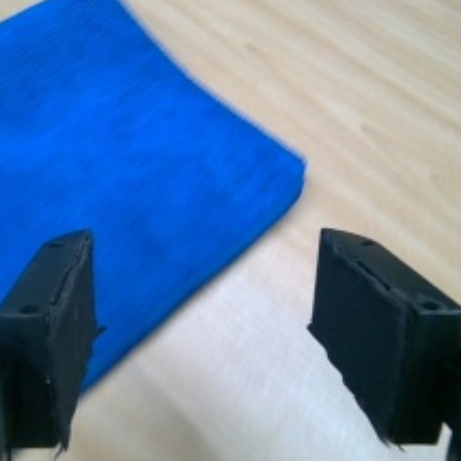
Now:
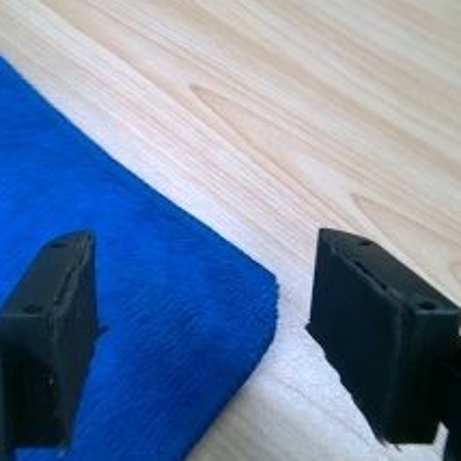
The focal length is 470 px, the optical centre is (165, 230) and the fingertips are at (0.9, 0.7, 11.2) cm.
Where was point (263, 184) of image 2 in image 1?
[295, 112]
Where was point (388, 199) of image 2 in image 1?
[389, 131]
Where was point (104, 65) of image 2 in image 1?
[182, 25]
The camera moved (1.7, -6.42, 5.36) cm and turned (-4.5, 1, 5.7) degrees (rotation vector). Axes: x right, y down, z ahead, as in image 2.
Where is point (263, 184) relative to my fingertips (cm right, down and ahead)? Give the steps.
Same point in image 1: (295, 112)
Lens distortion: small
Corrected for the turn = (295, 112) rotated by (4.5, -1, -5.7) degrees = (275, 60)
Parallax in y = 60 - 184 = -124 px
Pixels from centre = 60 - 230 = -170 px
Depth = (focal length * move down - pixels from centre * move ahead) / parallax = (470 * (-6.42) - (-170) * 5.36) / (-124) = (-3017.4 - (-911.2)) / (-124) = -2106.2 / (-124) = 17.0 cm
Right of the camera = (x - centre x) * depth / focal length = (263 - 165) * 17.0 / 470 = 3.5 cm
Down from the camera = (y - centre y) * depth / focal length = (184 - 230) * 17.0 / 470 = -1.7 cm
Offset = (right, down, depth) - fingertips = (3.5, -1.7, 17.0) - (0.9, 0.7, 11.2) = (2.6, -2.4, 5.8) cm
If I closed now, would that point be between the fingertips? no
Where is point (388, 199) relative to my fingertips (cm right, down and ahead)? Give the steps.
Same point in image 1: (389, 131)
Lens distortion: small
Corrected for the turn = (389, 131) rotated by (4.5, -1, -5.7) degrees = (371, 71)
Parallax in y = 71 - 199 = -128 px
Pixels from centre = 71 - 230 = -159 px
Depth = (focal length * move down - pixels from centre * move ahead) / parallax = (470 * (-6.42) - (-159) * 5.36) / (-128) = (-3017.4 - (-852.24)) / (-128) = -2165.16 / (-128) = 16.9 cm
Right of the camera = (x - centre x) * depth / focal length = (388 - 165) * 16.9 / 470 = 8.0 cm
Down from the camera = (y - centre y) * depth / focal length = (199 - 230) * 16.9 / 470 = -1.1 cm
Offset = (right, down, depth) - fingertips = (8.0, -1.1, 16.9) - (0.9, 0.7, 11.2) = (7.1, -1.8, 5.7) cm
If I closed now, would that point be between the fingertips? no
